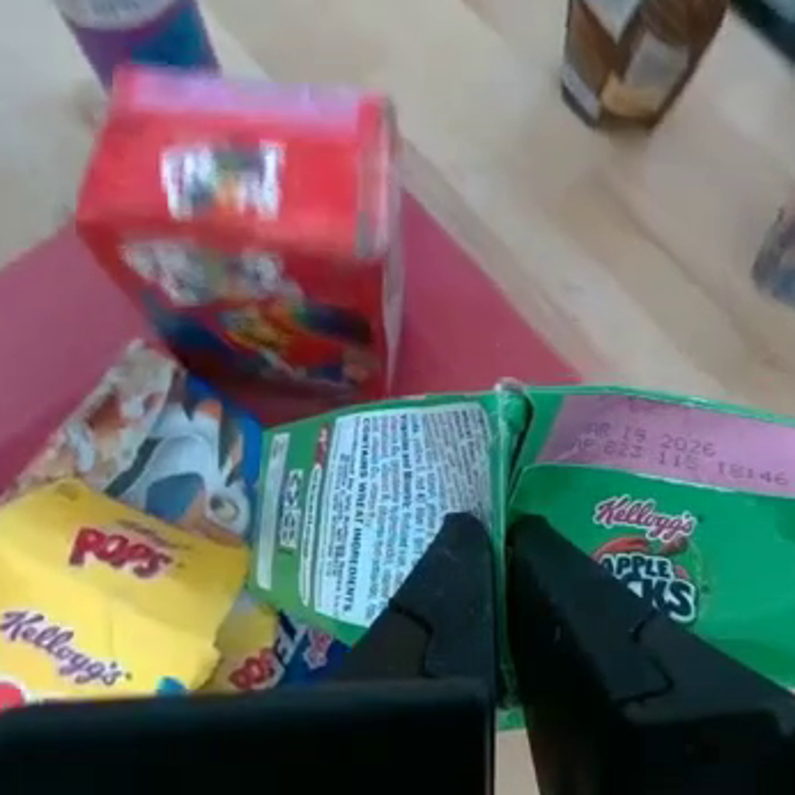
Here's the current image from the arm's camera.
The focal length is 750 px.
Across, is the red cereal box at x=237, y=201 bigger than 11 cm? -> No.
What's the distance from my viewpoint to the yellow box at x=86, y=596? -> Around 17.6 cm.
